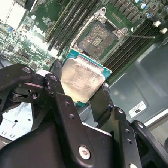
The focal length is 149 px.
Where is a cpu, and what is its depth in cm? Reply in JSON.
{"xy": [82, 79], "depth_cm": 14.2}
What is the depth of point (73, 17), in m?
0.263
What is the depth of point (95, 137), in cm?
8.4
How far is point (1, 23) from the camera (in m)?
0.272
